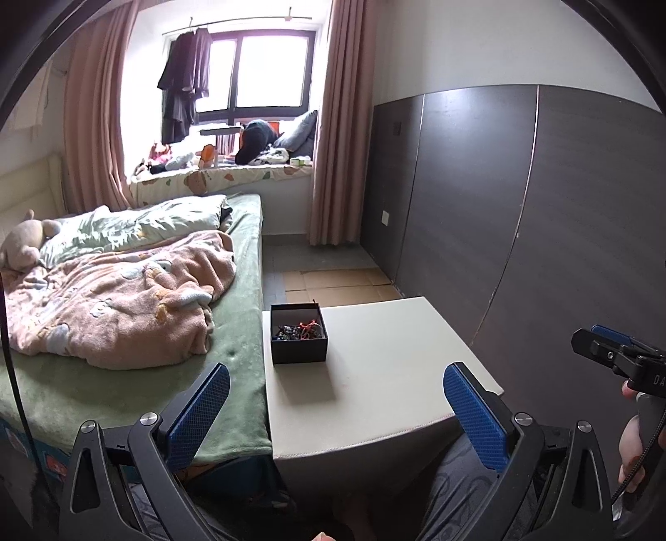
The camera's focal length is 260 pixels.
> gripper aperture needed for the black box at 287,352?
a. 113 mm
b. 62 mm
a
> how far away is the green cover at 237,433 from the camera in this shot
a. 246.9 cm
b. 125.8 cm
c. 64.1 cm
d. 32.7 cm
d
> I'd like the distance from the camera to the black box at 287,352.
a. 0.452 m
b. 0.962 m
a
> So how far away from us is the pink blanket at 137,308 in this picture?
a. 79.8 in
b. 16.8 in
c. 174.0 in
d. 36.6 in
b
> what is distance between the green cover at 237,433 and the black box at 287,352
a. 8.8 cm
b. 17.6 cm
b
